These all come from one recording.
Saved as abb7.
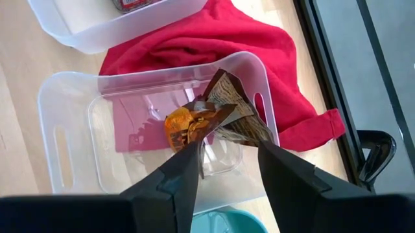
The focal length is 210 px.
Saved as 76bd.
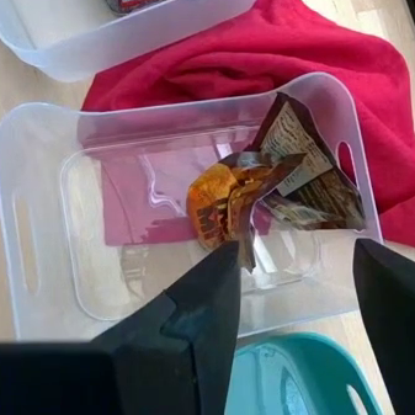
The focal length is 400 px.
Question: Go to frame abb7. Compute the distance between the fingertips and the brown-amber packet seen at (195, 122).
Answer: 8.0cm

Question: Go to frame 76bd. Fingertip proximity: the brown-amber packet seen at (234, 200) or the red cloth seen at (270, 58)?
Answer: the brown-amber packet

